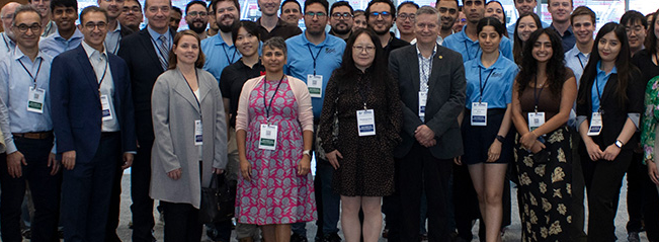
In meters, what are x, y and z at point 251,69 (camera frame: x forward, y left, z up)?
(4.76, 0.45, 0.30)

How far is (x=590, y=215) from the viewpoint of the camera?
4.21 metres

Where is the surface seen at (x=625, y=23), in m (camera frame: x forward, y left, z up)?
(4.76, -1.82, 0.60)

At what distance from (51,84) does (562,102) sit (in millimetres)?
2653

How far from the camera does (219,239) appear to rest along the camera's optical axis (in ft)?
17.2

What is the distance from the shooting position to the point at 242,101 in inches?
171

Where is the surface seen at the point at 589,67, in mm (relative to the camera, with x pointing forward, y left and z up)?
(4208, -1406, 290)

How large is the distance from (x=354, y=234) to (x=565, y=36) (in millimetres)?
1977

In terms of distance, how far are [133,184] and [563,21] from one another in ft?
9.33

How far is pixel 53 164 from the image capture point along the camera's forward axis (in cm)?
440

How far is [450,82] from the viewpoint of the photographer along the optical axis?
4340mm

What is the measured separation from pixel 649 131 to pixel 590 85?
15.6 inches

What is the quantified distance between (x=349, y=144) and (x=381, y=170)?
221 millimetres

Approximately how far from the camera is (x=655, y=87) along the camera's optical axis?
13.3 feet

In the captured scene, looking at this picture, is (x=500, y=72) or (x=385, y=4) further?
(x=385, y=4)

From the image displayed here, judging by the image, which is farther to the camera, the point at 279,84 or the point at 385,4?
the point at 385,4

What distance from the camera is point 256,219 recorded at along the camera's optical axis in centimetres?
434

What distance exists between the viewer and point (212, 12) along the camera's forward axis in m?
6.21

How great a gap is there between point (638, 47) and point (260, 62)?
228 centimetres

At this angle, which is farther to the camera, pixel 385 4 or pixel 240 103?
pixel 385 4

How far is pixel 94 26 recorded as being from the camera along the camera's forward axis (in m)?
4.40
